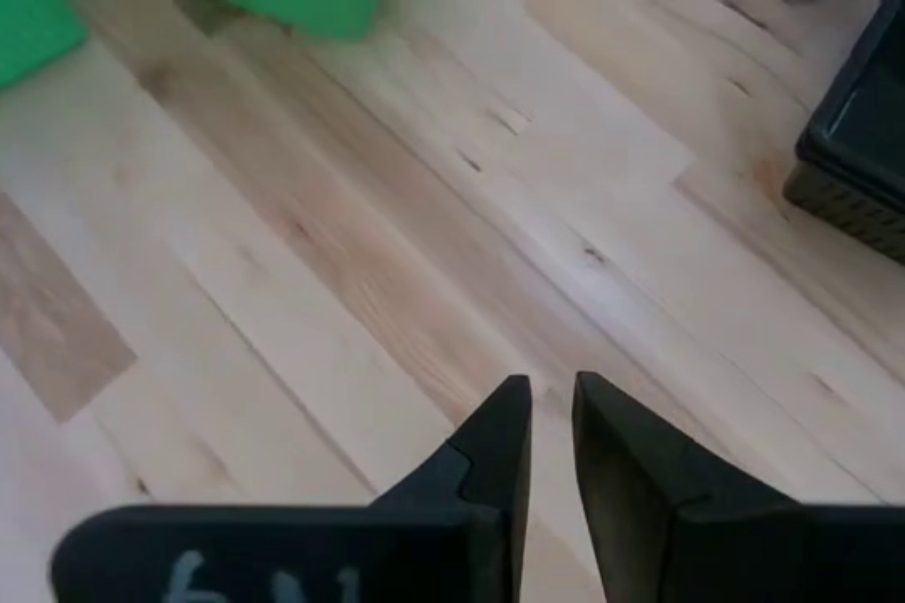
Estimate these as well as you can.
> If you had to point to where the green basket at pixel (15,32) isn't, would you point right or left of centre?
right
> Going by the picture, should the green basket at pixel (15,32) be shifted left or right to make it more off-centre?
left
